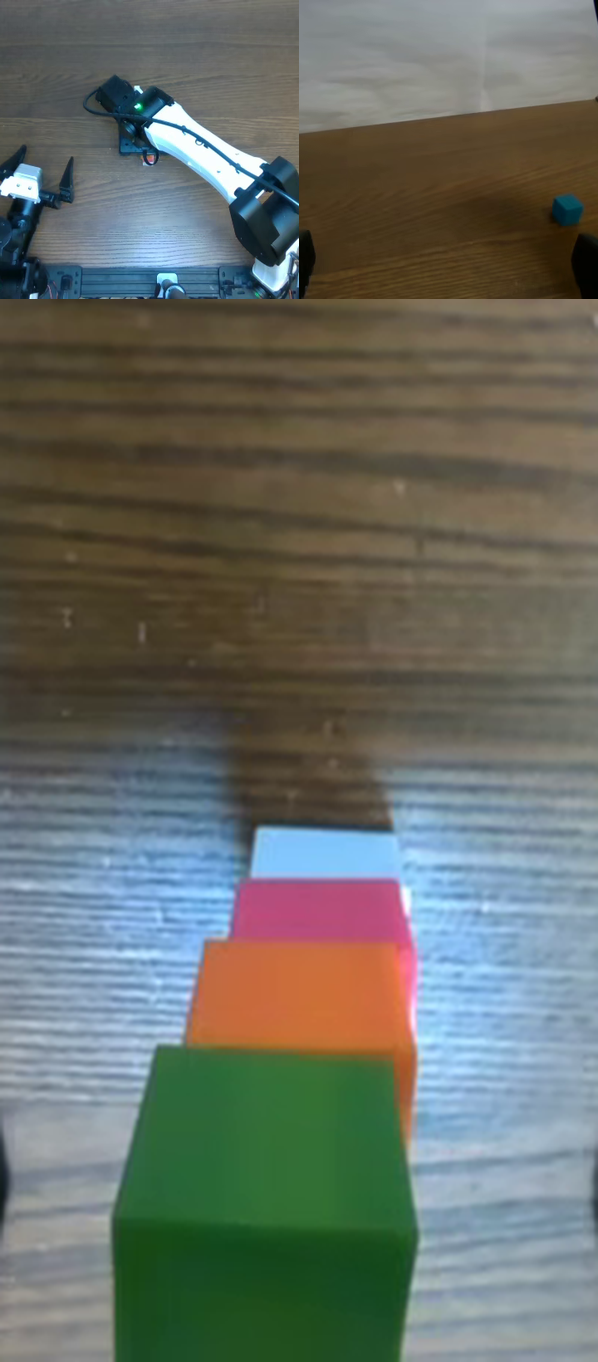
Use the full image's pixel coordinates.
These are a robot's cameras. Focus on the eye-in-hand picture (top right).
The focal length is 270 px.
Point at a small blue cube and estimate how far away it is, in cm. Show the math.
Pixel: (566, 209)
Opposite edges: (567, 194), (567, 225)
Span in the image = 225 - 194 = 31 px
Real span: about 4.0 cm
Depth = focal length * real span / span in the image = 270 * 4.0 / 31 = 34.8 cm
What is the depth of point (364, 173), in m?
0.46
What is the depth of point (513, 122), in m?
0.62
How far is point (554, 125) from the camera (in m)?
0.60
